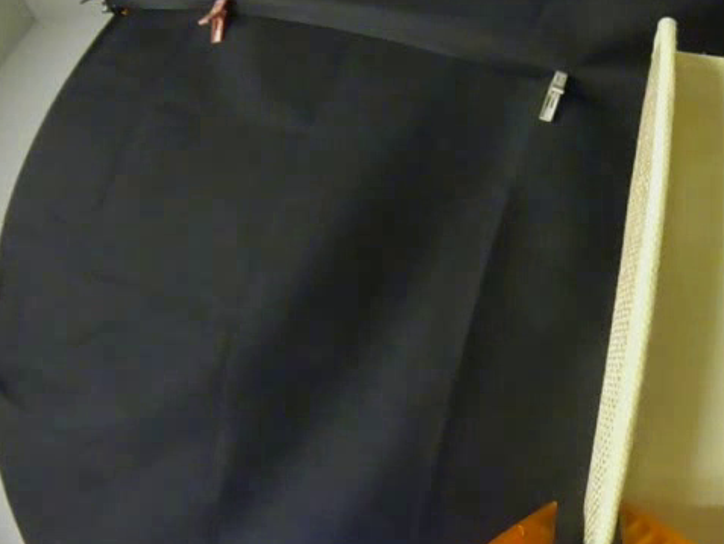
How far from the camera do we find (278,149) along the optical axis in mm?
850

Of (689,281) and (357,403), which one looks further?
(357,403)

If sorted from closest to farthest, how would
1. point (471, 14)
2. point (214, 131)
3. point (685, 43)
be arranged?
1. point (685, 43)
2. point (471, 14)
3. point (214, 131)

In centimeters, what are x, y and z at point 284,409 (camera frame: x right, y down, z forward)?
(-14.3, 24.8, 80.2)

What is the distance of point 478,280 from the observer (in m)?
0.766

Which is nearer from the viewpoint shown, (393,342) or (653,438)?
(653,438)

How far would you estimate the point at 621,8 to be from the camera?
1.982 ft

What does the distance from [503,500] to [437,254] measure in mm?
474

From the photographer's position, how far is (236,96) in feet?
2.880

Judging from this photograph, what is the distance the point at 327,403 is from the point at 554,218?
504 millimetres

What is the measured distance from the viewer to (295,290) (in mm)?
814

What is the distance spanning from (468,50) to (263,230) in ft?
1.601

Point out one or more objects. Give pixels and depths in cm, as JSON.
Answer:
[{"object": "black cloth wall", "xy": [289, 268], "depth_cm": 82.2}]

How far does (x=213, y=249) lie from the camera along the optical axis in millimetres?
851

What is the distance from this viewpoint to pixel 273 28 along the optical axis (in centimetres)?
88.1

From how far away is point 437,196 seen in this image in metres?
0.794

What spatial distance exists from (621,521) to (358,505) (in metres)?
0.755

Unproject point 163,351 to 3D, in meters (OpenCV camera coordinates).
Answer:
(-0.380, 0.147, 0.853)
